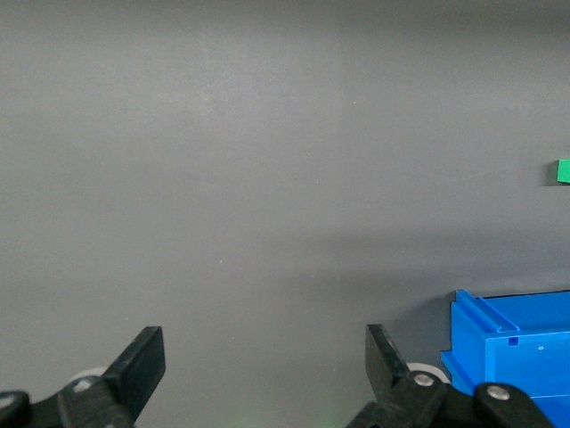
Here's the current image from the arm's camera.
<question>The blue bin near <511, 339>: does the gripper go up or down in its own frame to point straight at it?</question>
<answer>Move the gripper down.</answer>
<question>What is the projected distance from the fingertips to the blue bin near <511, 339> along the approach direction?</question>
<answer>278 millimetres in the pointing direction.</answer>
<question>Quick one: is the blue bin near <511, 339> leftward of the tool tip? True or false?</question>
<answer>False.</answer>
